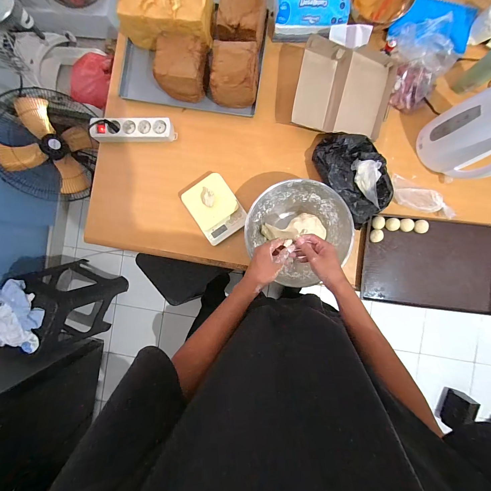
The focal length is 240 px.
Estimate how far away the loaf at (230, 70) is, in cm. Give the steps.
Endpoints: (233, 41), (233, 108)
Physical span ~ 17.8 cm
Span in the image = 108 - 41 = 67 px
Depth = focal length * physical span / span in the image = 240 * 17.8 / 67 = 63.8 cm
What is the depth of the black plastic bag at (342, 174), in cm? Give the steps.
Endpoints: (326, 133), (381, 211)
Physical span ~ 24.3 cm
Span in the image = sqrt((381 - 326)**2 + (211 - 133)**2) = 95 px
Depth = focal length * physical span / span in the image = 240 * 24.3 / 95 = 61.4 cm
